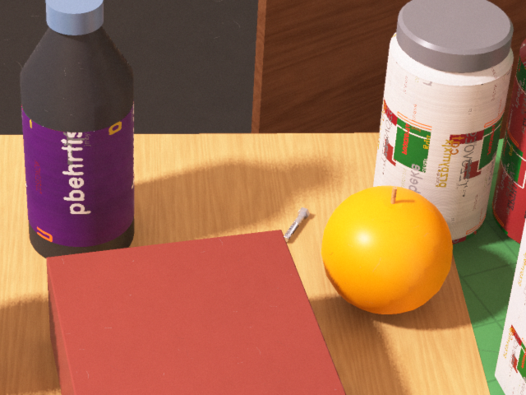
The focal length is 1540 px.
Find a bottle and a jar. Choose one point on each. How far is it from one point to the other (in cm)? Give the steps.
Bottle: pixel (78, 135), depth ≈ 82.3 cm
Jar: pixel (445, 106), depth ≈ 84.0 cm
Gap in the image plane ≈ 19.9 cm
Depth gap = 84.0 - 82.3 = 1.7 cm
Straight-line distance = √(gap in the image plane² + depth gap²) = √(19.9² + 1.7²) = 20.0 cm
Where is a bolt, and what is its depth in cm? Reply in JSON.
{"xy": [297, 222], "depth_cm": 91.4}
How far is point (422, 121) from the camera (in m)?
0.851
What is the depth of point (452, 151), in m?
0.859
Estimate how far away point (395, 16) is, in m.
1.742
